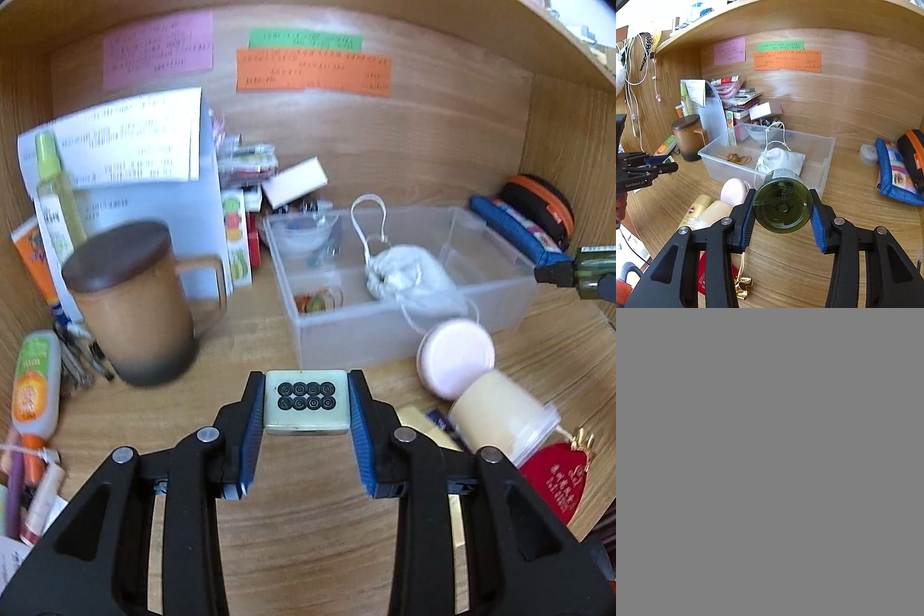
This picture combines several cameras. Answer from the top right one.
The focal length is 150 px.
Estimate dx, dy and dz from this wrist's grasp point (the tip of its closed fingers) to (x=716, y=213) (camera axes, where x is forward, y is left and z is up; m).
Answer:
(0.061, 0.089, -0.044)

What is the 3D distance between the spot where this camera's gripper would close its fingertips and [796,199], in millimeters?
36

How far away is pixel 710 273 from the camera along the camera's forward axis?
4.0 centimetres

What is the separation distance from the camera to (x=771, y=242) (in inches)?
7.90

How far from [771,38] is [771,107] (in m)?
0.216

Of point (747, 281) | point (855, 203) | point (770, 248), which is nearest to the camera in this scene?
point (747, 281)

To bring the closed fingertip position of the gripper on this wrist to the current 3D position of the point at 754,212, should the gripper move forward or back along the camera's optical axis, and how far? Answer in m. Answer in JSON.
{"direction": "back", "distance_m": 0.033}

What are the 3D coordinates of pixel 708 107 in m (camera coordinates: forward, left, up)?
(0.406, 0.189, 0.144)

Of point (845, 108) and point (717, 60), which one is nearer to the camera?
point (845, 108)

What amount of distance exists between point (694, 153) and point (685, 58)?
381mm

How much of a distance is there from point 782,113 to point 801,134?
14.2cm

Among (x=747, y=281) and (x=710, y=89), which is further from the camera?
(x=710, y=89)

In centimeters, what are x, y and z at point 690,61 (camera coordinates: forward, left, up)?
(42.7, 31.7, 36.2)

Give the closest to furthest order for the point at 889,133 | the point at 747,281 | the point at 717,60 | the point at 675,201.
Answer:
the point at 747,281 → the point at 675,201 → the point at 889,133 → the point at 717,60

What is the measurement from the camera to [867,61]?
0.248m

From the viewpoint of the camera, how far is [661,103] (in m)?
0.387

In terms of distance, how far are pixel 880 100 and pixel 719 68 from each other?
1.770 feet

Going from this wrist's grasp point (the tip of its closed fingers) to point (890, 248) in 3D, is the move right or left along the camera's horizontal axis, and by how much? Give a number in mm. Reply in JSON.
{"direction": "right", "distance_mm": 49}

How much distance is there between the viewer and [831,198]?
262 mm

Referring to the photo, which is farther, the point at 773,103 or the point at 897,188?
the point at 773,103

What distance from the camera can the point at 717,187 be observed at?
305mm

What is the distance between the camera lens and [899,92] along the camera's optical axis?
241mm

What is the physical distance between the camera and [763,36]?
330mm

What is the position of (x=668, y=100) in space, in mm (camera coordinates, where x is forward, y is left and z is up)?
(410, 368, 193)

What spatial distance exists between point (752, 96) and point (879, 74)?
0.355m

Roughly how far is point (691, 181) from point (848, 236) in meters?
0.356

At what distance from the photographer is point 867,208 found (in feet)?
0.748
